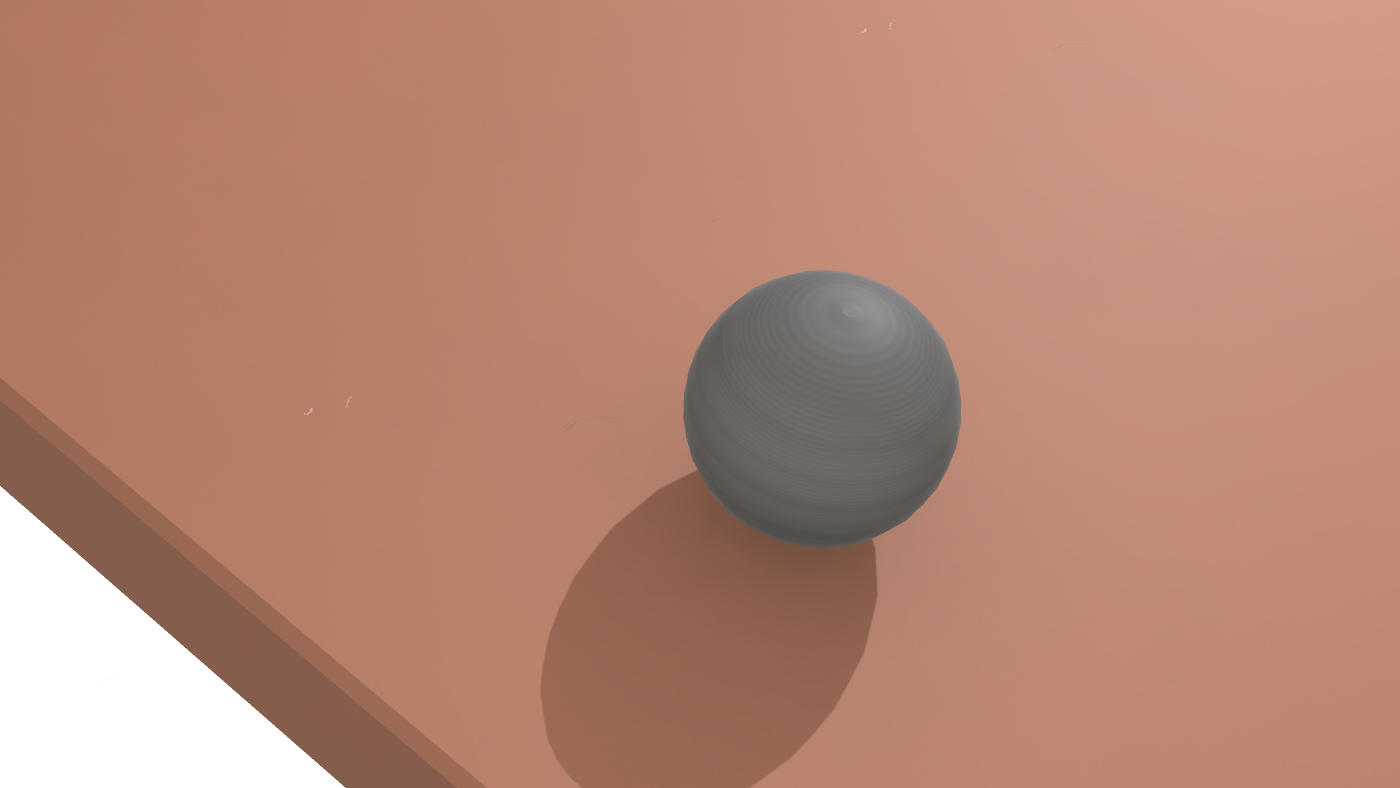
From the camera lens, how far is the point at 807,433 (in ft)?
0.88

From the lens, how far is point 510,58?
14.64 inches

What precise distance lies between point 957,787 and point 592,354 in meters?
0.10

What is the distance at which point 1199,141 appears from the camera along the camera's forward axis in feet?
1.27

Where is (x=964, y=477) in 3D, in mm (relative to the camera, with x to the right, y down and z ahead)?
(44, 14, 314)

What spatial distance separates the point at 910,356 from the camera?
27.4 centimetres

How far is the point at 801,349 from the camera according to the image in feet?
0.89

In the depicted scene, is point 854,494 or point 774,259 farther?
point 774,259

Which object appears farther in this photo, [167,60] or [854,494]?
[167,60]

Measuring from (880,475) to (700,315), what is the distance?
0.226ft

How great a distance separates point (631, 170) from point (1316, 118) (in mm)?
151

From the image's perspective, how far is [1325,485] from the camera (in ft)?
1.07

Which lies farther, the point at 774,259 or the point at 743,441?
the point at 774,259

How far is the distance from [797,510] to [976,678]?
0.131ft

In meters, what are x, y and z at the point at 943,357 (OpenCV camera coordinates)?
(0.037, -0.005, 0.281)

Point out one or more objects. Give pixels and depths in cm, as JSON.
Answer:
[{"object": "ball", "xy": [822, 409], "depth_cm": 26.9}]

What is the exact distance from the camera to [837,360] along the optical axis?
0.886ft

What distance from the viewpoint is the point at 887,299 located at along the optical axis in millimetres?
280
